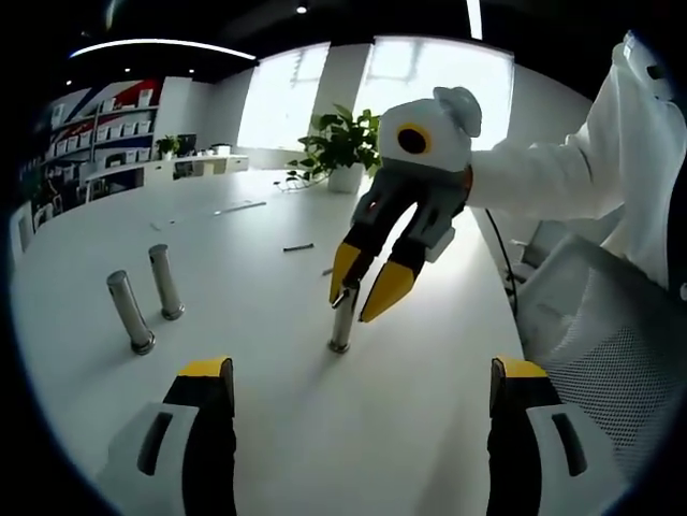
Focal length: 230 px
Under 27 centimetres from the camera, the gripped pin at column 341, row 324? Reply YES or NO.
YES
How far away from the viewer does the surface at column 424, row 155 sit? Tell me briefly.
Estimated at 15.2 centimetres.
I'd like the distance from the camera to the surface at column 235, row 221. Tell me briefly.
The camera is 38.3 centimetres from the surface at column 235, row 221.
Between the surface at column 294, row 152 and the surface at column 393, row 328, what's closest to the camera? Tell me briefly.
The nearer one is the surface at column 393, row 328.
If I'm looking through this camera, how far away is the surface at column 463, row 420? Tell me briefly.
I'd say 12.6 centimetres.
